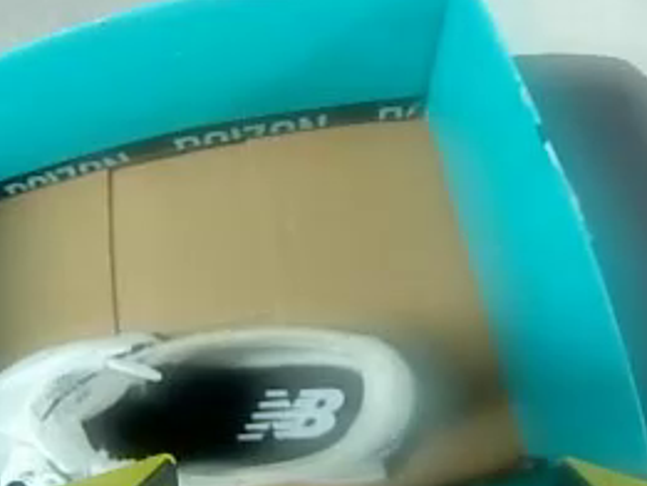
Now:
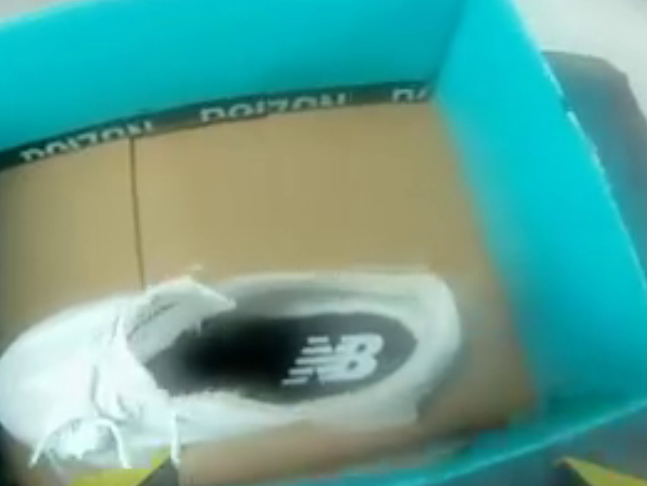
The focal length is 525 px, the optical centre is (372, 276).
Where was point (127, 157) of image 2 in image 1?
[105, 190]
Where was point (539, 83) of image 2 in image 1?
[515, 104]
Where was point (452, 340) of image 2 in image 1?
[405, 409]
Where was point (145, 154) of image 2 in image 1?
[122, 187]
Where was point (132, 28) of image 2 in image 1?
[82, 67]
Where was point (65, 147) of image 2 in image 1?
[45, 181]
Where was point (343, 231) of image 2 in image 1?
[319, 268]
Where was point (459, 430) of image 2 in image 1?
out of view
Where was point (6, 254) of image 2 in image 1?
out of view
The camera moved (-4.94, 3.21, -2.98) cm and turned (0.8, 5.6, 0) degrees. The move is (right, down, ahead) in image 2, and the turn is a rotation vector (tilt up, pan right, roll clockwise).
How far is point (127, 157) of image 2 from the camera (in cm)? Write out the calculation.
Same point in image 1: (105, 190)
Lens distortion: too large to triangulate
Estimated depth ≈ 37.3 cm
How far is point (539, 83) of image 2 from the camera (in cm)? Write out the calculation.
Same point in image 1: (515, 104)
Lens distortion: too large to triangulate
Estimated depth ≈ 27.6 cm
